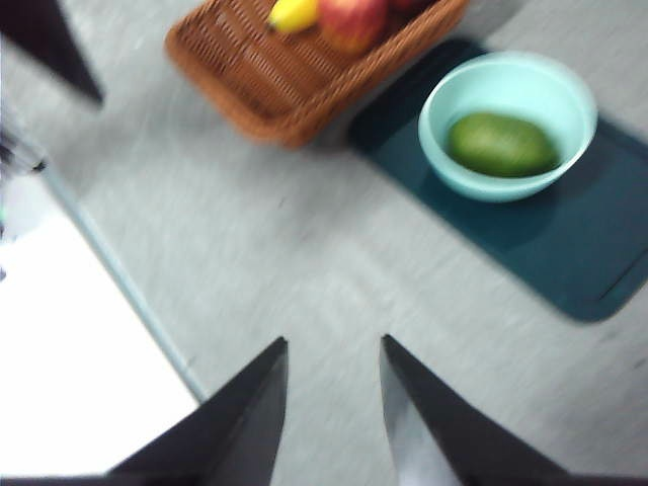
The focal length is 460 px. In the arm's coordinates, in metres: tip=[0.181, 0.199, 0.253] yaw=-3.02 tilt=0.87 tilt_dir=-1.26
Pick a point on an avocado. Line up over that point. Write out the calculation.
Avocado: pixel (503, 145)
Spot straight below the gripper: (403, 431)
Gap right in the picture ≈ 0.091 m
Gap up in the picture ≈ 0.190 m
Picture right, in the arm's axes = (cos(yaw), sin(yaw)) = (cos(-3.02), sin(-3.02)) = (-0.993, -0.121)
Picture up, in the arm's axes = (-sin(yaw), cos(yaw)) = (0.121, -0.993)
Move = gap right × picture right + gap up × picture up = 0.091 × (-0.993, -0.121) + 0.190 × (0.121, -0.993) = (-0.067, -0.200) m
Goal = tip + move = (0.181, 0.199) + (-0.067, -0.200) = (0.114, -0.001) m
Length of the move = √((-0.067)² + (-0.200)²) = 0.211 m
Lined up already (within 0.02 m)? 0.211 ≥ 0.02, so no
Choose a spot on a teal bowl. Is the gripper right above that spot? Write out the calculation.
Teal bowl: pixel (446, 122)
Spot straight below the gripper: (403, 431)
Gap right in the picture ≈ 0.055 m
Gap up in the picture ≈ 0.238 m
Picture right, in the arm's axes = (cos(yaw), sin(yaw)) = (cos(-3.02), sin(-3.02)) = (-0.993, -0.121)
Picture up, in the arm's axes = (-sin(yaw), cos(yaw)) = (0.121, -0.993)
Move = gap right × picture right + gap up × picture up = 0.055 × (-0.993, -0.121) + 0.238 × (0.121, -0.993) = (-0.026, -0.243) m
Goal = tip + move = (0.181, 0.199) + (-0.026, -0.243) = (0.155, -0.044) m
Length of the move = √((-0.026)² + (-0.243)²) = 0.244 m
Lined up (within 0.02 m)? 0.244 ≥ 0.02, so no
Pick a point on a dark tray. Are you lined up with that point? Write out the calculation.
Dark tray: pixel (567, 244)
Spot straight below the gripper: (403, 431)
Gap right in the picture ≈ 0.134 m
Gap up in the picture ≈ 0.131 m
Picture right, in the arm's axes = (cos(yaw), sin(yaw)) = (cos(-3.02), sin(-3.02)) = (-0.993, -0.121)
Picture up, in the arm's axes = (-sin(yaw), cos(yaw)) = (0.121, -0.993)
Move = gap right × picture right + gap up × picture up = 0.134 × (-0.993, -0.121) + 0.131 × (0.121, -0.993) = (-0.117, -0.146) m
Goal = tip + move = (0.181, 0.199) + (-0.117, -0.146) = (0.064, 0.053) m
Length of the move = √((-0.117)² + (-0.146)²) = 0.187 m
Lined up (within 0.02 m)? 0.187 ≥ 0.02, so no
